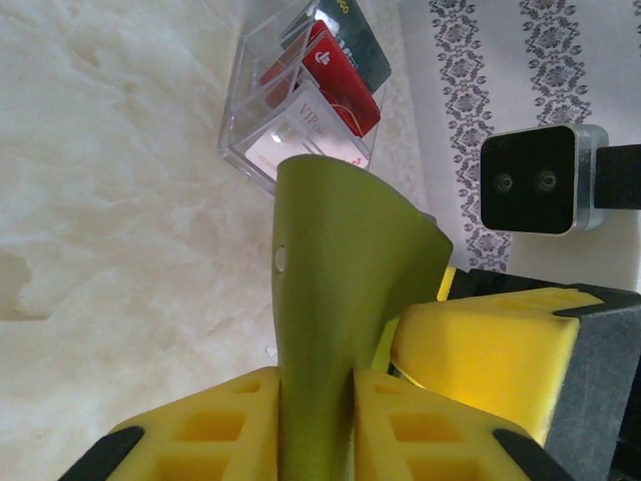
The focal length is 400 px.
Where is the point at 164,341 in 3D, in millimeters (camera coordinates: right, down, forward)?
(-70, 46, 185)

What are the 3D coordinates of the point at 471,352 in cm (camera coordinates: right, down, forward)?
(3.6, 2.5, 9.1)

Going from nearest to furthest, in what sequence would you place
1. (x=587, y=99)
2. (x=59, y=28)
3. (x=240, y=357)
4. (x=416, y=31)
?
(x=59, y=28), (x=240, y=357), (x=587, y=99), (x=416, y=31)

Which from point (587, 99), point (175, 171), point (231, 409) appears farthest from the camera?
point (587, 99)

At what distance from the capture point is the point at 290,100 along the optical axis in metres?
0.23

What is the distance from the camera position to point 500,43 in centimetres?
63.0

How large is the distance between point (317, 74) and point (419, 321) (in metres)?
0.20

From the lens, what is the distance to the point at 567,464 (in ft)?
0.30

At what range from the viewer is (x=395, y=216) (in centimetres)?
9.4

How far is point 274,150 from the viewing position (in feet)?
0.81

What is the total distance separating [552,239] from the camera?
15.7 cm

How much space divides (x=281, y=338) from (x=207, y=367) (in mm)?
139

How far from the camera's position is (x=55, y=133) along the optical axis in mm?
154

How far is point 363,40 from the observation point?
10.76 inches

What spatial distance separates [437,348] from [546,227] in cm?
8.3

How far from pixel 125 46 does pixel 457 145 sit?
1.956 ft

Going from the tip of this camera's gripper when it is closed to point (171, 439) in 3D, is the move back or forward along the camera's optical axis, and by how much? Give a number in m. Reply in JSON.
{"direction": "back", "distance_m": 0.032}

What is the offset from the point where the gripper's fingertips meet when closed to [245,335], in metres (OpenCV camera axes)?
(-0.041, 0.020, 0.139)

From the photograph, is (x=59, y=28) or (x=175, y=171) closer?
(x=59, y=28)

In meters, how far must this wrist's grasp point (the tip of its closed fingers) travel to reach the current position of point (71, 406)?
0.11

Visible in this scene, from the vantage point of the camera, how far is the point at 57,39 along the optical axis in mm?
160

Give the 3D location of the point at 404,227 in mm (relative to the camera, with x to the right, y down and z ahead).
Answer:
(23, -4, 98)

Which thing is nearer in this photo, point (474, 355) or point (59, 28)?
point (474, 355)

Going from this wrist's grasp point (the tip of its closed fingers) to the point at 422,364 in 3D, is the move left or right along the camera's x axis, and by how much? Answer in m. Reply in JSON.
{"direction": "right", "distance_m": 0.025}

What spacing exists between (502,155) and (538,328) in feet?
0.31

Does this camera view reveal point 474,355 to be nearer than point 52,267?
Yes
